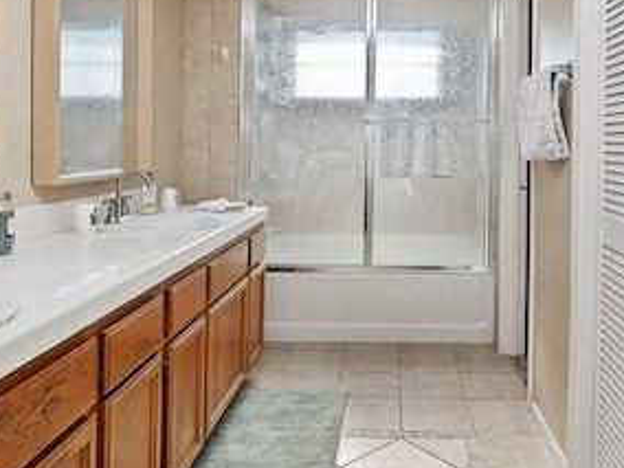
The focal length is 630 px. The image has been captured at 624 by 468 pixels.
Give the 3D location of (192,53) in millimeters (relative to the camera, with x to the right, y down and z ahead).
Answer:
(-654, -1020, 3548)

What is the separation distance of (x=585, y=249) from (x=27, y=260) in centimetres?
168

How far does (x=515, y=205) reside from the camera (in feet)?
11.5

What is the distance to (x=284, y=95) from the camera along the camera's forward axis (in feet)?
13.1

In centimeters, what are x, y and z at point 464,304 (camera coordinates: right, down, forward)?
(96, 43, 385)

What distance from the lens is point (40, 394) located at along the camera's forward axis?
4.38 ft

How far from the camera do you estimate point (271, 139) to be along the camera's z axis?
159 inches

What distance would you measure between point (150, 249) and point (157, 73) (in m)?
1.43

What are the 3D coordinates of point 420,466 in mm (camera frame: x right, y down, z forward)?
(422, 857, 2433)

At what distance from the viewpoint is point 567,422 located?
219cm

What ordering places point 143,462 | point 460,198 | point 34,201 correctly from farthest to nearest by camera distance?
point 460,198
point 34,201
point 143,462

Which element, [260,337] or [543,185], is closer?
[543,185]

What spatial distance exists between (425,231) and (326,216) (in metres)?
0.64

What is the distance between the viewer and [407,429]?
2757 mm

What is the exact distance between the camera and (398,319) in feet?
12.9

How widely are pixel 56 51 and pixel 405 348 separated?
2.55 m

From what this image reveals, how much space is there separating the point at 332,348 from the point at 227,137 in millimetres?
1400

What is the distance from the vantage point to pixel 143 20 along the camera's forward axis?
2.97 metres

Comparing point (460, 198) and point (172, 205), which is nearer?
point (172, 205)

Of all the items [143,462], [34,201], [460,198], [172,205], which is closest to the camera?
[143,462]

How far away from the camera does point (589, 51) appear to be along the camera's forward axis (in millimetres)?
1914

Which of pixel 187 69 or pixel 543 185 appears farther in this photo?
pixel 187 69

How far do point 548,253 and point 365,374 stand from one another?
52.4 inches
